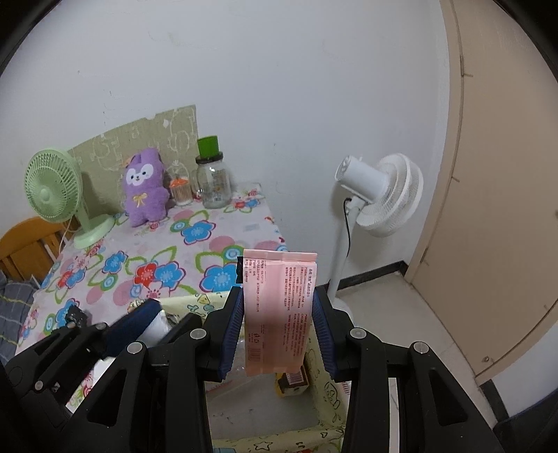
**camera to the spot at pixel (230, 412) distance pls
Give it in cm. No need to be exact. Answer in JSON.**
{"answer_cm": 18}

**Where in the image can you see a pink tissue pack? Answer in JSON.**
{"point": [279, 307]}

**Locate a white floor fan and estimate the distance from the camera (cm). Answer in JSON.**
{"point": [380, 195], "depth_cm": 61}

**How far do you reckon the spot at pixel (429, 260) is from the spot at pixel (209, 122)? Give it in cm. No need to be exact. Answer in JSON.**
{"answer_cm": 127}

